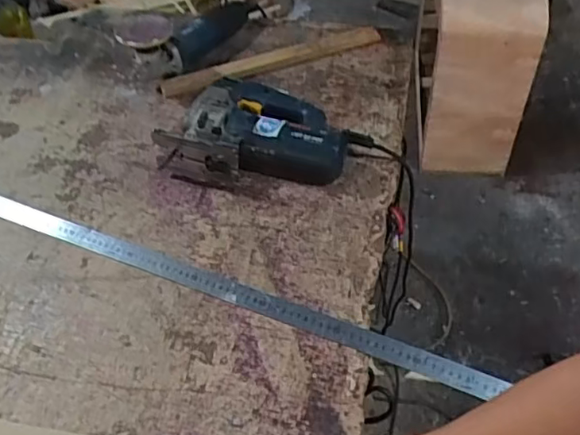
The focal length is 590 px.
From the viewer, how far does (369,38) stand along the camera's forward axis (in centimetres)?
102.0

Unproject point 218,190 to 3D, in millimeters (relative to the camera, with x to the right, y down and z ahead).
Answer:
(-101, -37, 829)

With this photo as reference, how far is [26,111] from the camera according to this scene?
38.01 inches

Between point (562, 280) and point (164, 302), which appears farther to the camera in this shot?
point (562, 280)

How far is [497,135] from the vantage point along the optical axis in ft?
5.292

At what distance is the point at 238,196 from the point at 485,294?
931mm

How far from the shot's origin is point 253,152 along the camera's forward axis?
816 mm

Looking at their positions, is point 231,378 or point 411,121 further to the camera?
point 411,121

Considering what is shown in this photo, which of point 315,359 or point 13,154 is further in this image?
point 13,154

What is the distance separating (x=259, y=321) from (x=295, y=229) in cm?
14.1

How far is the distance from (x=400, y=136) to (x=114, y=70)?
0.519 metres

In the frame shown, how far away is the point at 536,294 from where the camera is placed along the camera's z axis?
4.901ft

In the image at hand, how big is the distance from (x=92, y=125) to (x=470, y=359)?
1.012 m

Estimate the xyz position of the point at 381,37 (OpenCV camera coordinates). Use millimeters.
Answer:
(160, -314, 1027)

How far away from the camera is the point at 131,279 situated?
0.747 m

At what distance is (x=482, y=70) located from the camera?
1472 millimetres

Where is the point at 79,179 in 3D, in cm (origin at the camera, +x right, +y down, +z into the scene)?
(-30.6, -5.5, 85.8)

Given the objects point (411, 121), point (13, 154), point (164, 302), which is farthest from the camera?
point (411, 121)

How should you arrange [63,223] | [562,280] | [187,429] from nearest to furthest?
1. [187,429]
2. [63,223]
3. [562,280]

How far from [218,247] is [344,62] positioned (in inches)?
16.77

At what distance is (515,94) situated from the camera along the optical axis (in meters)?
1.507

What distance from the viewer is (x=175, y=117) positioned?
3.071ft

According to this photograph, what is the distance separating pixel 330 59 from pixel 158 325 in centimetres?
54.6
